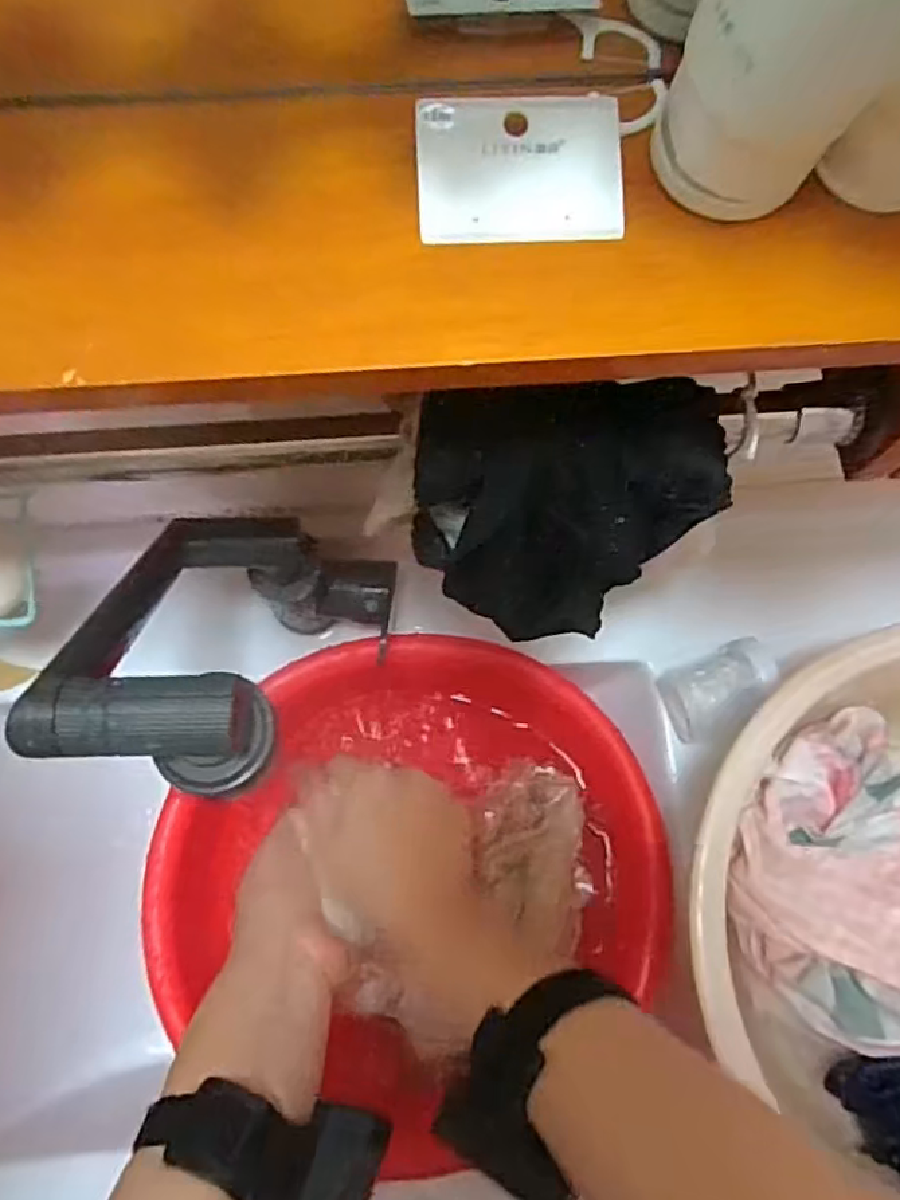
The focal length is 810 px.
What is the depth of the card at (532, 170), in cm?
21.5
